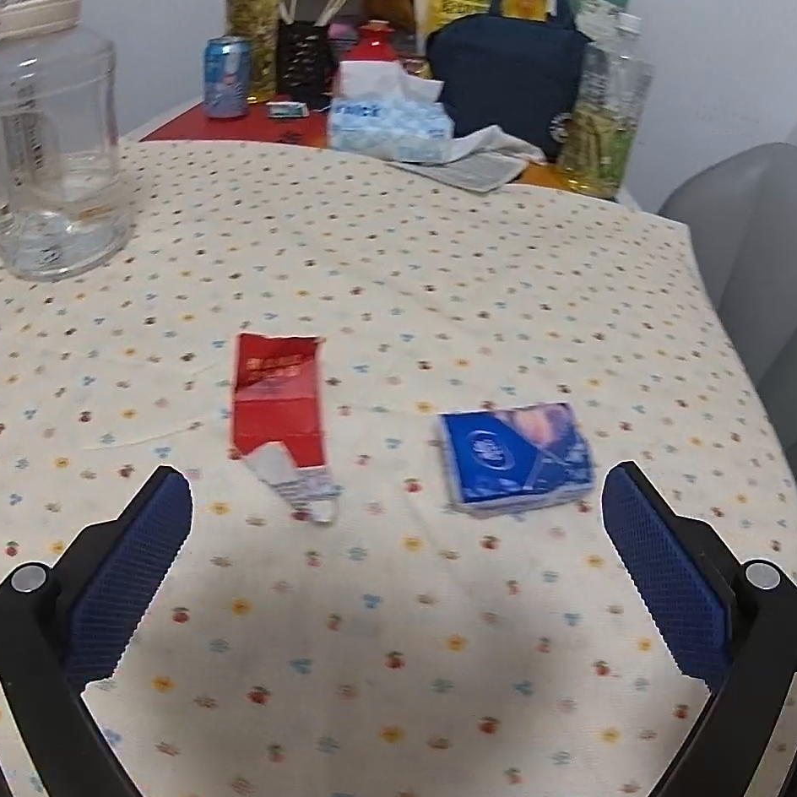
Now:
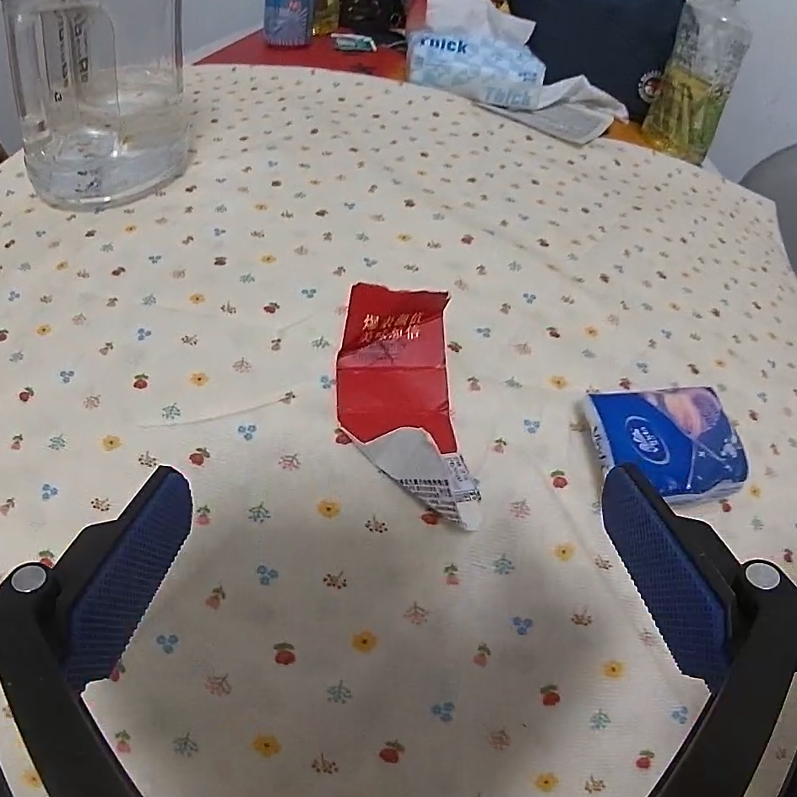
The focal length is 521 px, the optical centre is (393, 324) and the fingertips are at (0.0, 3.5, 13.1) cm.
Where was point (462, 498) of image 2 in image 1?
[315, 497]
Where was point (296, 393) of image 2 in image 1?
[202, 422]
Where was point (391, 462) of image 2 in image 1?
[265, 472]
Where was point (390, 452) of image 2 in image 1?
[262, 463]
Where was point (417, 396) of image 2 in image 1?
[294, 421]
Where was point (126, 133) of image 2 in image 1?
[76, 213]
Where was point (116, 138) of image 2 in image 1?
[67, 219]
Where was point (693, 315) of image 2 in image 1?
[573, 340]
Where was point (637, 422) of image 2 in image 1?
[482, 435]
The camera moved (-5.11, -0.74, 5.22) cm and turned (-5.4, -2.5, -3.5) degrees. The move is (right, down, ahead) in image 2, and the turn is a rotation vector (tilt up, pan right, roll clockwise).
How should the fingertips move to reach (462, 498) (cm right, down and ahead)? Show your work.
Same point in image 1: (315, 497)
Lens distortion: small
With the camera's turn undone = (315, 497) rotated by (5.4, 2.5, 3.5) degrees = (331, 439)
Shift in x = 331 - 462 = -131 px
Pixels from centre = 331 - 393 = -62 px
Depth = (focal length * move right - pixels from centre * move ahead) / shift = (521 * (-5.11) - (-62) * 5.22) / (-131) = (-2662.31 - (-323.64)) / (-131) = -2338.67 / (-131) = 17.9 cm
Right of the camera ≈ 2.5 cm
Down from the camera ≈ 6.3 cm
Offset = (right, down, depth) - fingertips = (2.5, 6.3, 17.9) - (0.0, 3.5, 13.1) = (2.5, 2.8, 4.8) cm
Between the fingers? no
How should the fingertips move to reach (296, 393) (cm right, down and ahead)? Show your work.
Same point in image 1: (202, 422)
Lens distortion: too large to triangulate
Depth ≈ 21.2 cm
Right of the camera = (x - centre x) * depth / focal length = (296 - 393) * 21.2 / 521 = -3.9 cm
Down from the camera = (y - centre y) * depth / focal length = (393 - 324) * 21.2 / 521 = 2.8 cm
Offset = (right, down, depth) - fingertips = (-3.9, 2.8, 21.2) - (0.0, 3.5, 13.1) = (-3.9, -0.7, 8.1) cm
Between the fingers? no
